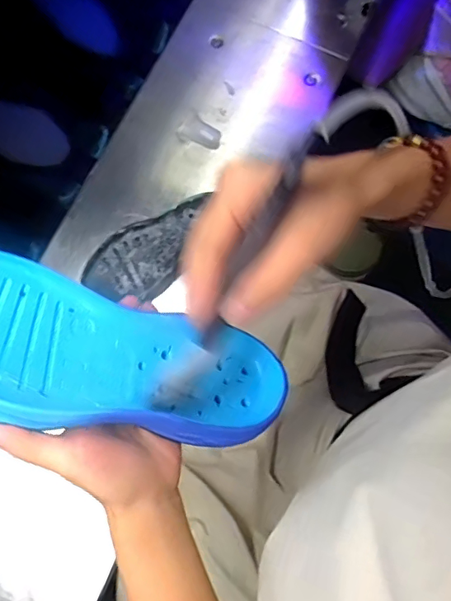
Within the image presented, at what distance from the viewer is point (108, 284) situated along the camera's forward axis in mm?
581

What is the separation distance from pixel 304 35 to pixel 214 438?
65.6 centimetres

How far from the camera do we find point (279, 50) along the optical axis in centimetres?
72.6

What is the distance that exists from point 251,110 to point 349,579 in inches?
23.02

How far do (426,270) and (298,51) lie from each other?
0.42 m

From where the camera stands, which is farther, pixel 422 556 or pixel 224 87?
pixel 224 87

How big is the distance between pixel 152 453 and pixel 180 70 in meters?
0.56

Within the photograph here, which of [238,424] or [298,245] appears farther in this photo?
[238,424]

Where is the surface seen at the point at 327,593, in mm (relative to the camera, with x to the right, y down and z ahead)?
(48, 140, 254)

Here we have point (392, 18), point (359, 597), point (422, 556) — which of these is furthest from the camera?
point (392, 18)

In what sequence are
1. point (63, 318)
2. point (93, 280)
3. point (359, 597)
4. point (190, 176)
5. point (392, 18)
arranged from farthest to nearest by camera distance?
point (392, 18)
point (190, 176)
point (93, 280)
point (63, 318)
point (359, 597)

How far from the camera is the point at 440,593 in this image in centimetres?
19.8

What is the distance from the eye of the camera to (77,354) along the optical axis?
311 mm

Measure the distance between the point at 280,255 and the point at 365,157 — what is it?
8.1 cm

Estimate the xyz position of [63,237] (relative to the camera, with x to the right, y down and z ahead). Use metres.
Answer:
(-0.199, -0.078, 0.609)

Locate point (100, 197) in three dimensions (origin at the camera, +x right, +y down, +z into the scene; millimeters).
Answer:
(-159, -131, 630)

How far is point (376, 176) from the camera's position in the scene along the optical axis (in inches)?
10.98

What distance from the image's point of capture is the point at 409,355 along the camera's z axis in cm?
52.4

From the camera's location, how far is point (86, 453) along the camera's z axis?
287mm

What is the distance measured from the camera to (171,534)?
31.2cm

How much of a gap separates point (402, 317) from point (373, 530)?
1.287ft

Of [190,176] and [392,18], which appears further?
[392,18]

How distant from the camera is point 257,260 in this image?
0.26 meters
